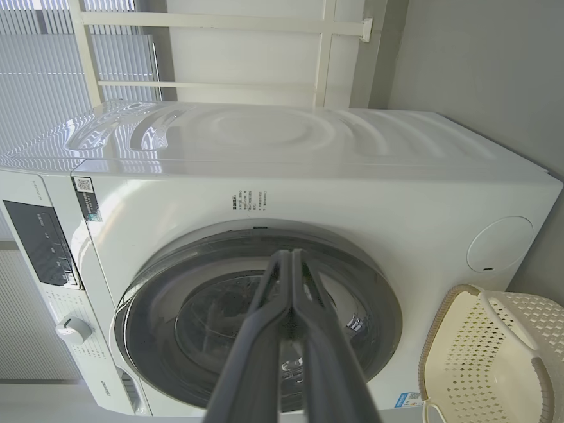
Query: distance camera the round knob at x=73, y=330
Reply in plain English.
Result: Somewhere near 50 centimetres.
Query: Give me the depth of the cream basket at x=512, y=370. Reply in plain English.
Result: 56 centimetres from the camera.
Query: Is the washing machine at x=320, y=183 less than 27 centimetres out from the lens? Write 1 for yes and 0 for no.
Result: 0
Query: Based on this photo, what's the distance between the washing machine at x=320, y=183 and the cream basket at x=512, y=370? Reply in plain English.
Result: Straight line: 52 centimetres.
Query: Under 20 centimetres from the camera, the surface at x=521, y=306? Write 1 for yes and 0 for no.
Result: 0
